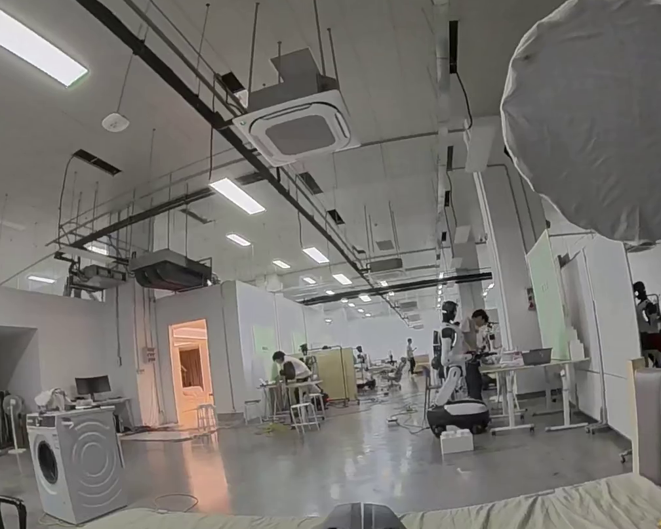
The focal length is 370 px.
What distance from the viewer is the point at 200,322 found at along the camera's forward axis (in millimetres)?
7604

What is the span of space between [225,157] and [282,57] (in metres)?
2.086

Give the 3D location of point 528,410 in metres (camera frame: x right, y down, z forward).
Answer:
(2.614, 1.829, 4.160)

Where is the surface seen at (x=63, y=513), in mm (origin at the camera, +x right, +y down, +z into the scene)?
(-2045, 1654, 1856)

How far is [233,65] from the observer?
4.874m

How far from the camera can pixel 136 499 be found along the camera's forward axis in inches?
99.75

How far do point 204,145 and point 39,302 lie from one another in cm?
441.5

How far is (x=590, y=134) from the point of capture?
36.68 inches

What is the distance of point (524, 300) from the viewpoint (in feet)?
17.904

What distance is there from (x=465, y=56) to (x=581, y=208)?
15.966 feet

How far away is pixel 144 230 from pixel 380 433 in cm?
664.3

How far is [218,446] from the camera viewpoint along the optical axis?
4847 mm

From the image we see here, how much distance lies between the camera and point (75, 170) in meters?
6.132

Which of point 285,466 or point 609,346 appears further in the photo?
point 285,466

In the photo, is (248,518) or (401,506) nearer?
(248,518)

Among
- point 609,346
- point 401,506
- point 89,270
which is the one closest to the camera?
point 401,506

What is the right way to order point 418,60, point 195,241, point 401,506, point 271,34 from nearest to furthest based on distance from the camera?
point 401,506 < point 271,34 < point 418,60 < point 195,241

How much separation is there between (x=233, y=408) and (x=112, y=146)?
216.92 inches

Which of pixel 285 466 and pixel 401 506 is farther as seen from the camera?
pixel 285 466

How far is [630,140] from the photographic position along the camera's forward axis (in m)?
0.857

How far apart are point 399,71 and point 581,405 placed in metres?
5.232

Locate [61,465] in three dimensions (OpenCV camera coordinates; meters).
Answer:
(-1.948, 1.254, 1.916)

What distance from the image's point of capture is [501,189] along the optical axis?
607.7cm
